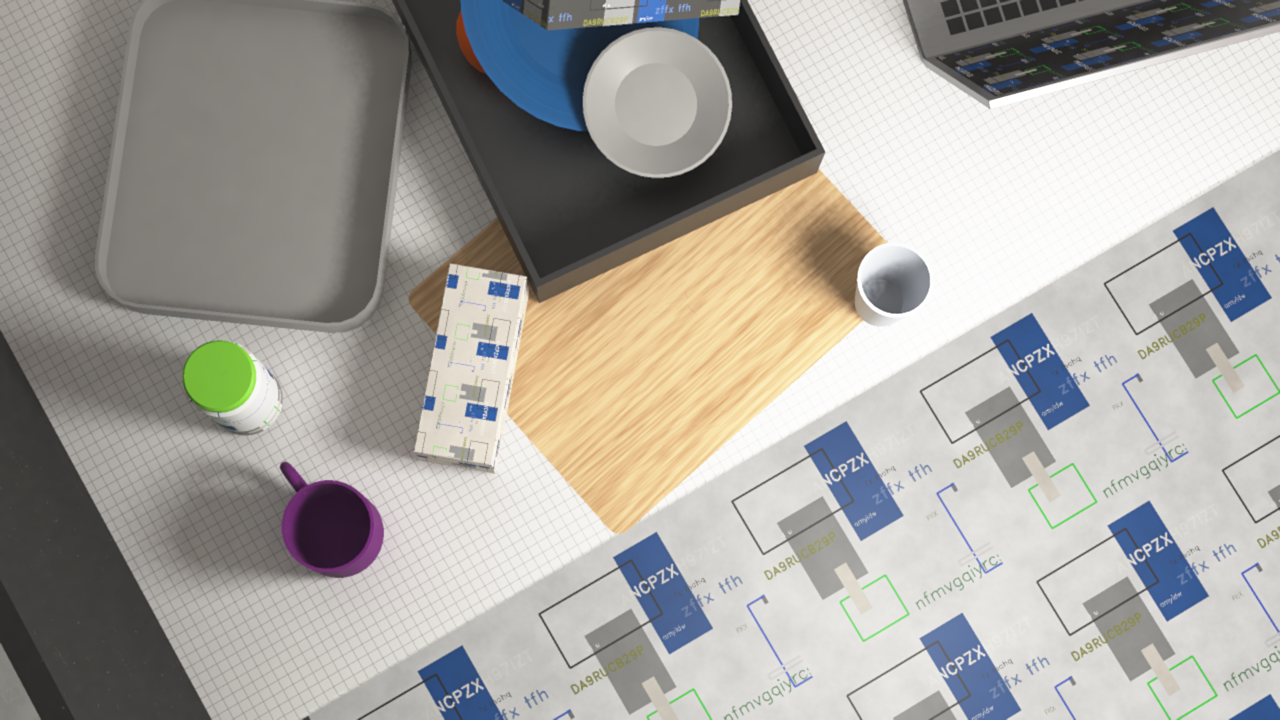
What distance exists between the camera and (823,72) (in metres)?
1.954

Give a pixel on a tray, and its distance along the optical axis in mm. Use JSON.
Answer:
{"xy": [255, 162], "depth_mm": 1923}

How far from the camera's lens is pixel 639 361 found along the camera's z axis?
6.234ft

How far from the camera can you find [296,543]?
1839 millimetres

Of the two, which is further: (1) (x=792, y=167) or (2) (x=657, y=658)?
(2) (x=657, y=658)

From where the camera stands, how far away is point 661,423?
1891 millimetres

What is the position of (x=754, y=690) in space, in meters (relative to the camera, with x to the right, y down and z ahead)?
(0.142, 0.411, 2.464)

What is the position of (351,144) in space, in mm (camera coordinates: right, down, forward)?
(-280, -209, 1928)

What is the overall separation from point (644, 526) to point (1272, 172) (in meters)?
0.943

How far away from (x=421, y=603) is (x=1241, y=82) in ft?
3.116

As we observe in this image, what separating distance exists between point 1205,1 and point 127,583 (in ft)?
3.778

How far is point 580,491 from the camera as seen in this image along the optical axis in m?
1.878

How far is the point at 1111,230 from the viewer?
1.933 m

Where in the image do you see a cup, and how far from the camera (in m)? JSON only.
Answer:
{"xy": [892, 284], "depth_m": 1.914}

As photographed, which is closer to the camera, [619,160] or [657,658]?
[619,160]

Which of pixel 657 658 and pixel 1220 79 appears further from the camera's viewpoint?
pixel 657 658

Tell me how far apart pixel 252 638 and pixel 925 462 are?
0.994 meters

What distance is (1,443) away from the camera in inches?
63.79

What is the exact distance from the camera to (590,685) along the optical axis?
2.461m
